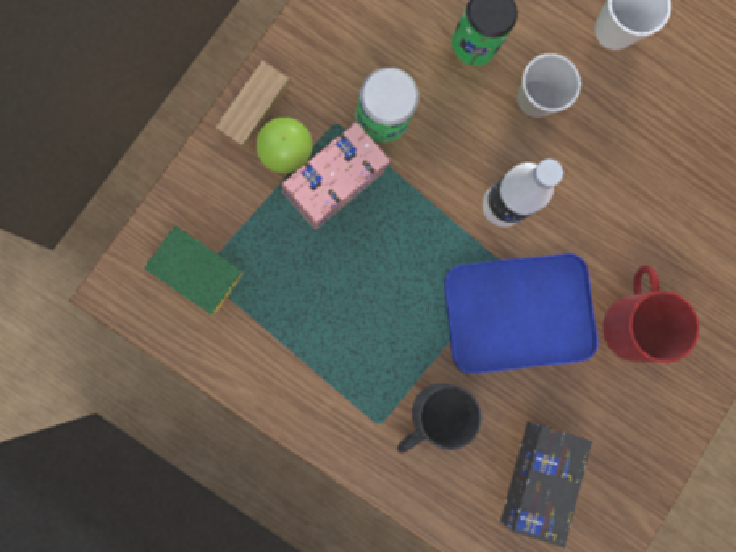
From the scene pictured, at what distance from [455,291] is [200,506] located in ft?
2.871

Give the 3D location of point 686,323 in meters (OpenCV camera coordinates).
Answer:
(0.409, 0.061, 1.168)

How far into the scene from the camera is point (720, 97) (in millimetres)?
1274

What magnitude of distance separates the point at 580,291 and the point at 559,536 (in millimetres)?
319

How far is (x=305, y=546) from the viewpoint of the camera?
2039mm

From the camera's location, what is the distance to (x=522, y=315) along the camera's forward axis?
122.2 cm

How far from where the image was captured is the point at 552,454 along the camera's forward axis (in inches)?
44.83

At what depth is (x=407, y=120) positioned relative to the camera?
113.6cm

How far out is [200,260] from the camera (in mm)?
1165

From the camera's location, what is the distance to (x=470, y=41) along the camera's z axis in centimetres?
116.9

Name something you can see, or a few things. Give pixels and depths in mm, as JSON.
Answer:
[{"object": "can", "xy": [386, 104], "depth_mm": 1124}, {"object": "box", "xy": [546, 485], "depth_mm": 1135}, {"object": "mug", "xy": [443, 418], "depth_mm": 1204}]

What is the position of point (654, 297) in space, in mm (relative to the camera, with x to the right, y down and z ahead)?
(378, 28, 1201)

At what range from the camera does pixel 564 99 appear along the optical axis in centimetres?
121.5

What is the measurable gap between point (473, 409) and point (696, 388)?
318 millimetres
